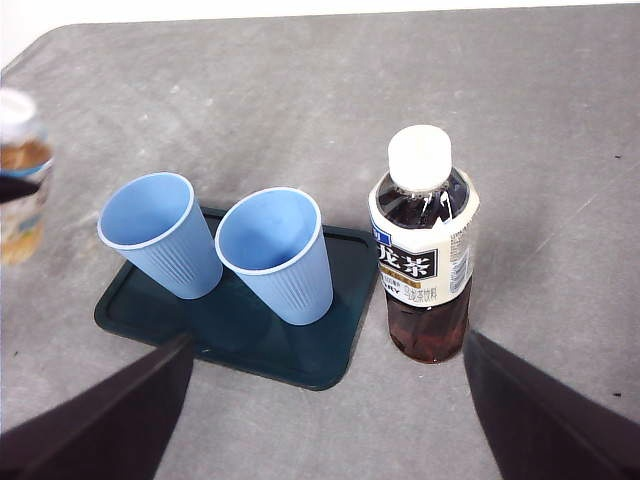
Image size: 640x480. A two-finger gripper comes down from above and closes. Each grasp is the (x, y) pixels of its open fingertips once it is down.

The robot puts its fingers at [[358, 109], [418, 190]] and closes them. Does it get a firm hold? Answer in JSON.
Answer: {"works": false, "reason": "finger_hits_object"}

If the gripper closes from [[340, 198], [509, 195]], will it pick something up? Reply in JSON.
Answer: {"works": true}

